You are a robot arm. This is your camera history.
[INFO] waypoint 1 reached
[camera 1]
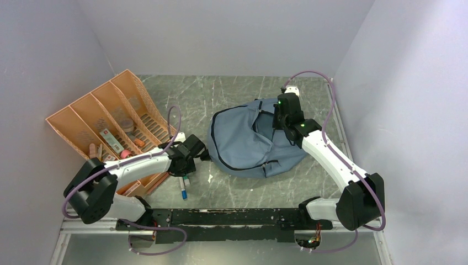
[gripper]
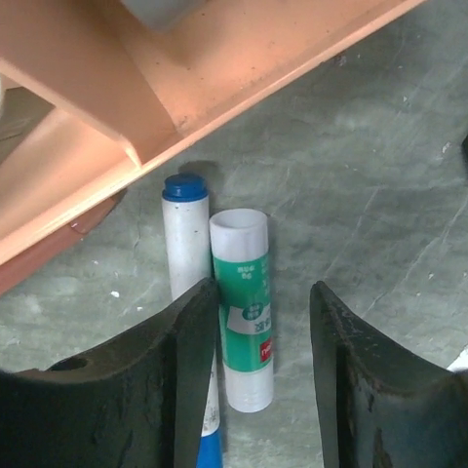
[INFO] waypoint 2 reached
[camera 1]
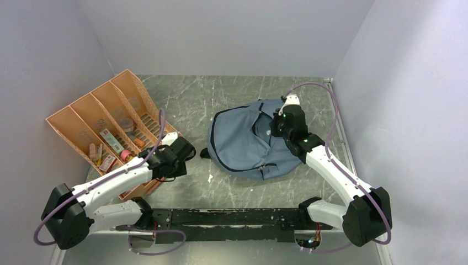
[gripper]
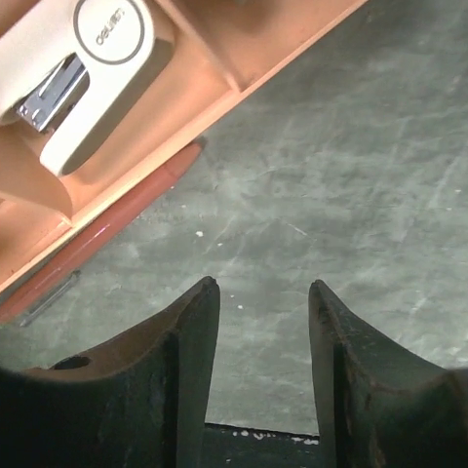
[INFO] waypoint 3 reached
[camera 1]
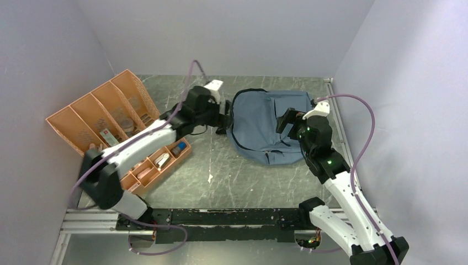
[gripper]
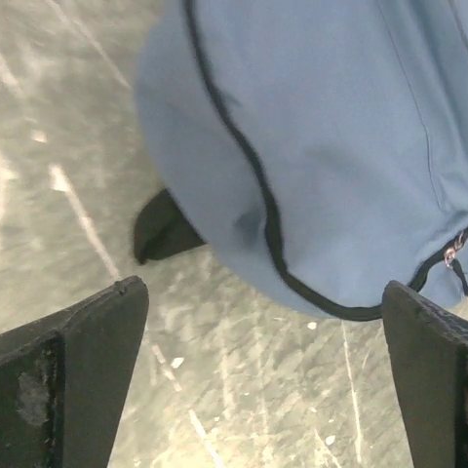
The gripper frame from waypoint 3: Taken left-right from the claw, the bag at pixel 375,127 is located 6.6 centimeters to the right.
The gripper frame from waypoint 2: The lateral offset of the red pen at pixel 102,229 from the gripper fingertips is 7.6 centimeters to the left.
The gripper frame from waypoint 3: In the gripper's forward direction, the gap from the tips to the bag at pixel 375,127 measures 14.6 centimeters.
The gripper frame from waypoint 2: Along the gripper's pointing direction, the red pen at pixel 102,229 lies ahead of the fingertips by 4.3 centimeters.
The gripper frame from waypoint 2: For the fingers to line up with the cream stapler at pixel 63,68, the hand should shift 6.1 centimeters to the left.
